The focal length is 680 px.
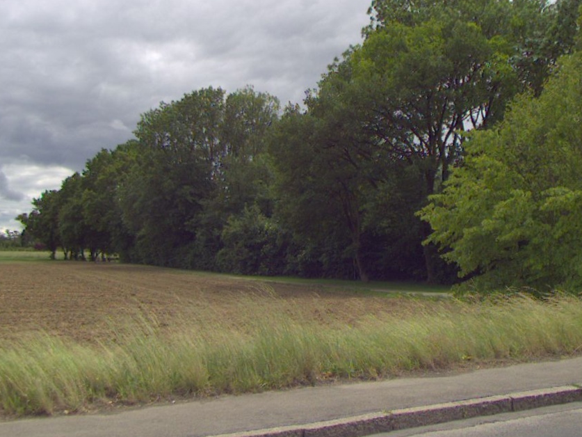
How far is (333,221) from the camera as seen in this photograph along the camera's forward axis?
60487mm

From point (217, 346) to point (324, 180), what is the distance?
4140cm

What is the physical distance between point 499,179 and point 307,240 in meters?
41.1

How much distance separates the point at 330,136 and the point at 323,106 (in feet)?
7.48

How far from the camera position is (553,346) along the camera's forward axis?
10120 mm

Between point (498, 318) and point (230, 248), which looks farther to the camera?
point (230, 248)

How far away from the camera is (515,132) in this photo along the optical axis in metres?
21.8

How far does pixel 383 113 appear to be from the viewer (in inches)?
2165

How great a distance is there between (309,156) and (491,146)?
3246 cm

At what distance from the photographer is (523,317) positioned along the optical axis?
10.5 metres

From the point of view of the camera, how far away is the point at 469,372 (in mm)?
8331

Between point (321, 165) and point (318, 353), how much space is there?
47.1m

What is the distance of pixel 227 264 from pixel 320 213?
67.7ft

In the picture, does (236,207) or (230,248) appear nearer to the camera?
(230,248)

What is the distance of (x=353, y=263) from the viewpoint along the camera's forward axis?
196 feet

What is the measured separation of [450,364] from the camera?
8.82 m

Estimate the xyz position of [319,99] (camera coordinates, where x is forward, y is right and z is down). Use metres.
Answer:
(50.72, 2.07, -8.41)

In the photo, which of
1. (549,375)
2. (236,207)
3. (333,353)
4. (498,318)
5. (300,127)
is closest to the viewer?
(549,375)

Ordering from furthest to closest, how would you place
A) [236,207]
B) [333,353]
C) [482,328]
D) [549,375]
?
[236,207] → [482,328] → [333,353] → [549,375]

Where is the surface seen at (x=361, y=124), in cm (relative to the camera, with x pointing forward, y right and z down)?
(5080, 518, -665)

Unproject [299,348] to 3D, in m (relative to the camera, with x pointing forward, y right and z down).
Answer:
(7.97, 0.09, 1.45)

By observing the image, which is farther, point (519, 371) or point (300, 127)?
point (300, 127)

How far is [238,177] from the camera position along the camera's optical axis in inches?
3087
